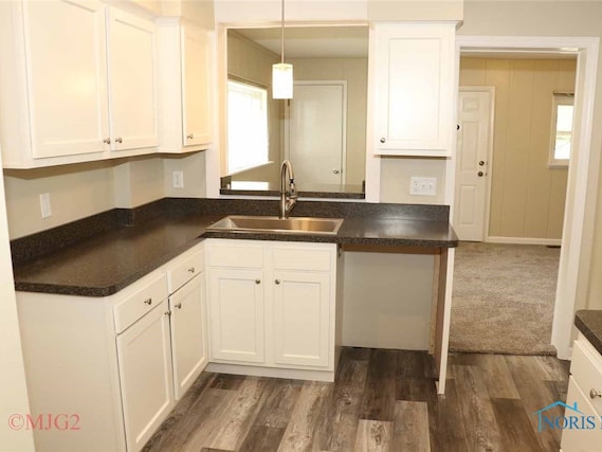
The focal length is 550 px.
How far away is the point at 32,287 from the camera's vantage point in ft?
7.08

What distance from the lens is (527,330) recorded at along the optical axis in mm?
4045

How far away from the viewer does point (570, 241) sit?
3.46 metres

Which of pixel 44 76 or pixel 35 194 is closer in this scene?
pixel 44 76

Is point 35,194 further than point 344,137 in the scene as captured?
No

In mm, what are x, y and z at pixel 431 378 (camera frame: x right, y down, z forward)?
(776, 908, 3288)

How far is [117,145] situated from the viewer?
267 cm

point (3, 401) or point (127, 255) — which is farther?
point (127, 255)

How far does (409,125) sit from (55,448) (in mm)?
2371

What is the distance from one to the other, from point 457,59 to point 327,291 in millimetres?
1597

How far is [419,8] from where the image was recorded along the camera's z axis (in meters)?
3.02

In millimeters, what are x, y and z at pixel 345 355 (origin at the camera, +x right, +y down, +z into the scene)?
(290, 843, 3614)

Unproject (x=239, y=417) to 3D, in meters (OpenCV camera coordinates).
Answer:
(-0.32, 0.99, 2.87)

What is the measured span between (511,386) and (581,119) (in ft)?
5.48

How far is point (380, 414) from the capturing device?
2.89 m

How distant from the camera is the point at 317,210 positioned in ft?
11.8

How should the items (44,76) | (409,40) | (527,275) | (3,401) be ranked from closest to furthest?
(3,401)
(44,76)
(409,40)
(527,275)

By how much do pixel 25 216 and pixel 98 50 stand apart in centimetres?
81

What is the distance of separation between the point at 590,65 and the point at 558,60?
3660 millimetres

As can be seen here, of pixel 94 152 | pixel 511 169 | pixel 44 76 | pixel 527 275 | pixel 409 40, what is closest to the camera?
pixel 44 76

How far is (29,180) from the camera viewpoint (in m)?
2.52

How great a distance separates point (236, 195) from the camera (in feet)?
12.1

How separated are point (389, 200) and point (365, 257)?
0.40m
